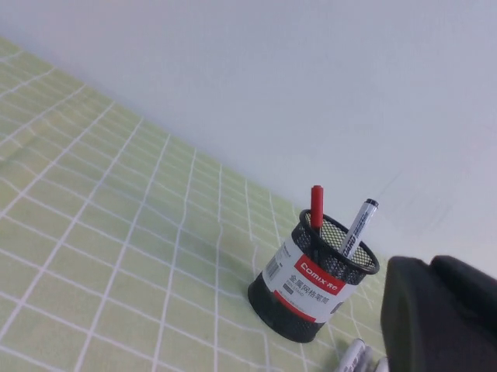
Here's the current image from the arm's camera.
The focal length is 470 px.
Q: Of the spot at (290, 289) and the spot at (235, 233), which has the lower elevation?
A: the spot at (235, 233)
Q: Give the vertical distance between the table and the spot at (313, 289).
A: about 56 mm
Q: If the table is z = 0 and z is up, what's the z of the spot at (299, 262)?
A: about 68 mm
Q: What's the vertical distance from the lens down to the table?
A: about 228 mm
